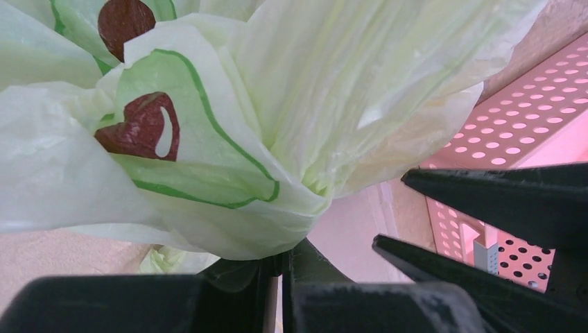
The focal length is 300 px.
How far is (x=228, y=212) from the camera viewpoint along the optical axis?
81 millimetres

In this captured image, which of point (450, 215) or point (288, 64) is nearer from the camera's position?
point (288, 64)

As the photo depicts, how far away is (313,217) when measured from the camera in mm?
87

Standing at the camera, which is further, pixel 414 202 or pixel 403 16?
pixel 414 202

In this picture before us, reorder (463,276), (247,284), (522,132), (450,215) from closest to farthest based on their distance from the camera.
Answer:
(247,284), (463,276), (522,132), (450,215)

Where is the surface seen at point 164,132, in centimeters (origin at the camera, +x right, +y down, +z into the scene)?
(-3.5, -1.0, 7.7)

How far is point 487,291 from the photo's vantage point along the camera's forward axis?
99 mm

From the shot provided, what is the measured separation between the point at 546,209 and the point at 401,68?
0.259ft

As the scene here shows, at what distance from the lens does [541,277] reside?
324mm

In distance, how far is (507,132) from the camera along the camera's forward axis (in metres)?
0.23

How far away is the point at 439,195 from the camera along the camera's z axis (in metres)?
0.14

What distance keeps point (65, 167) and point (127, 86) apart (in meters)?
0.03

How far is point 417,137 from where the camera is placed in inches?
5.36

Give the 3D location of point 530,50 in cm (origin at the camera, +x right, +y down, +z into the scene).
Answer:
(22.6, -11.5, 28.7)

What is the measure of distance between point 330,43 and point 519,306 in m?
0.10

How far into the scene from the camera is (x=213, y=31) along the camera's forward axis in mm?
84

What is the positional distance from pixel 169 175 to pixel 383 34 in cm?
7.0
